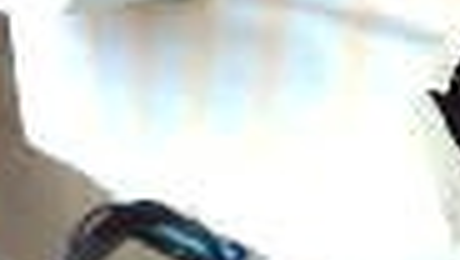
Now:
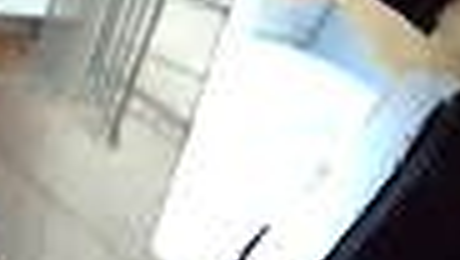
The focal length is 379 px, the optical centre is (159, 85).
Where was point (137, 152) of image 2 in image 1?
hidden
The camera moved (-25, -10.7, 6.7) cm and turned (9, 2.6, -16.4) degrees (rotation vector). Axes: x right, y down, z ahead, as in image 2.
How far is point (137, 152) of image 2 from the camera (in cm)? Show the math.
Same point in image 1: hidden, so can't triangulate
Estimated depth ~ 148.8 cm
